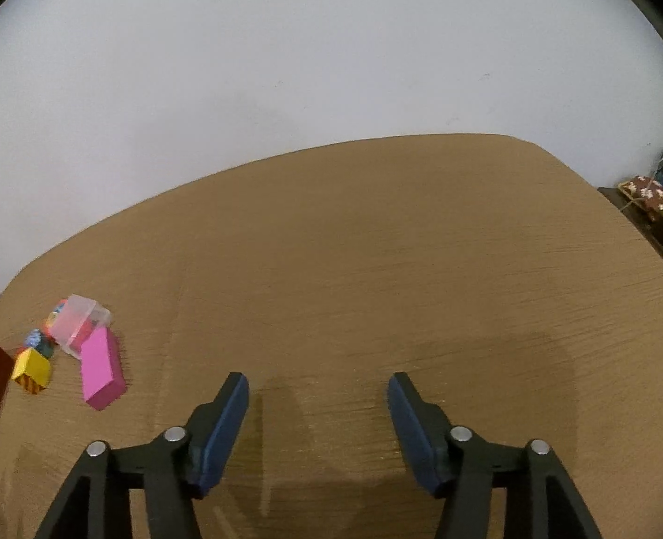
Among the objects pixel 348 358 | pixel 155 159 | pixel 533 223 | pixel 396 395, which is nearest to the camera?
pixel 396 395

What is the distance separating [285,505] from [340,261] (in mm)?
148

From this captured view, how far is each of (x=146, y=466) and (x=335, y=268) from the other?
0.507 ft

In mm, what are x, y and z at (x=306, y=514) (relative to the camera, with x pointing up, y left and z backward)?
(-101, 9, -87)

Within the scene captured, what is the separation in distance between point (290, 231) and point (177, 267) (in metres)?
0.10

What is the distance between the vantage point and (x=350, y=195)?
252 millimetres

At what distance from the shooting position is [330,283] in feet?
0.59

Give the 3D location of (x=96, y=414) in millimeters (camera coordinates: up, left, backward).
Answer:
(-95, 160, -127)

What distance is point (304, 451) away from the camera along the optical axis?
0.357ft

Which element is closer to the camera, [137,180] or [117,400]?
[117,400]

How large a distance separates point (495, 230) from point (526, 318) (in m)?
0.08

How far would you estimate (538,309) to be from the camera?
0.454 ft

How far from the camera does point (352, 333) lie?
15.0cm

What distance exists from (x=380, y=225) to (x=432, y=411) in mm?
152

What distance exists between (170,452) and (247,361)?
8.7 centimetres

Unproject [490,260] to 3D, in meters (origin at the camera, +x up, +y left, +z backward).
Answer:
(0.008, -0.106, -0.172)

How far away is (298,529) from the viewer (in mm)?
81

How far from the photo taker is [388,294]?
165 mm

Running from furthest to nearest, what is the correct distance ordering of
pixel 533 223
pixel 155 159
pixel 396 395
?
pixel 155 159
pixel 533 223
pixel 396 395

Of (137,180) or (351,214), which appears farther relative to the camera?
(137,180)

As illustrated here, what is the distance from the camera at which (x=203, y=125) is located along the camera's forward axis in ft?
1.14

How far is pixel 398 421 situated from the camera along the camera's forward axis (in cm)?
9.5

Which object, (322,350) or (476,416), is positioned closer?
(476,416)
